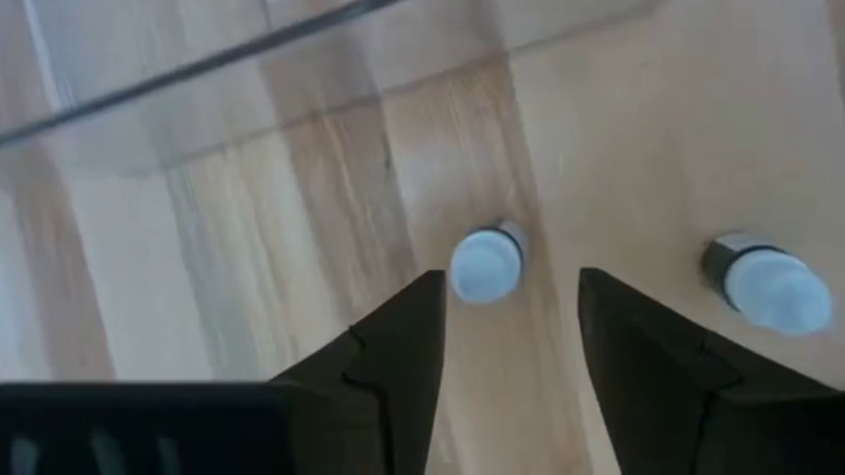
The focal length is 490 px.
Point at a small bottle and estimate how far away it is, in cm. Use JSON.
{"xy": [771, 287], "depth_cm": 11.4}
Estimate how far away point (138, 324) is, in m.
0.19
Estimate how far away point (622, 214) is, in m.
0.15
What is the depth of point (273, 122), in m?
0.17
